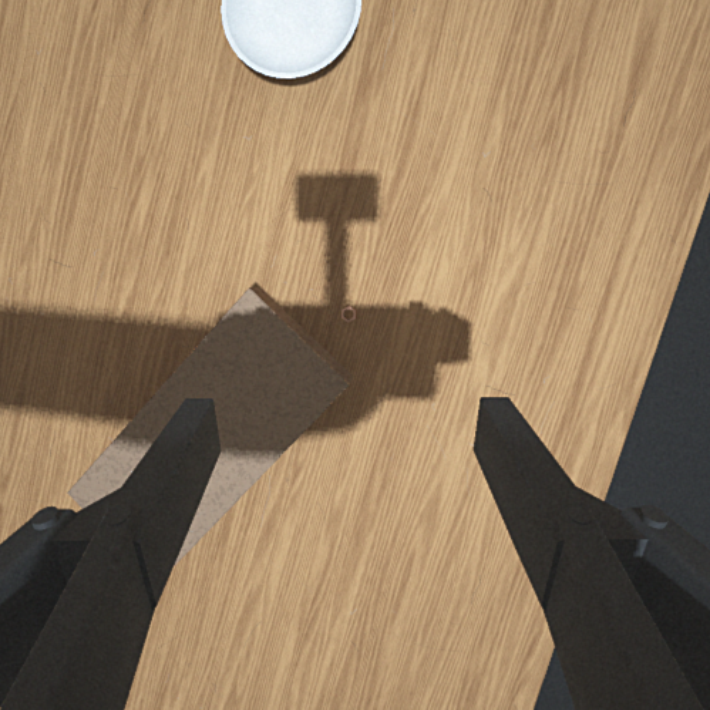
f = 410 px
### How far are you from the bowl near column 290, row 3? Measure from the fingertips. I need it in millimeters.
About 276 mm.

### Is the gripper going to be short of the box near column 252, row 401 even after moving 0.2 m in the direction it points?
no

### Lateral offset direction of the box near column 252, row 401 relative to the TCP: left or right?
From what I can see, left.

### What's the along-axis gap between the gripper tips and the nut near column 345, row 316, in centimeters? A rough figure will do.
15 cm along the approach axis.

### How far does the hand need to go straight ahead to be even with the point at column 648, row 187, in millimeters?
154 mm from the fingertips.

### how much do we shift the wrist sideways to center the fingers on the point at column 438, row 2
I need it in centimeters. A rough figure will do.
6 cm to the right to line up with the point at column 438, row 2.

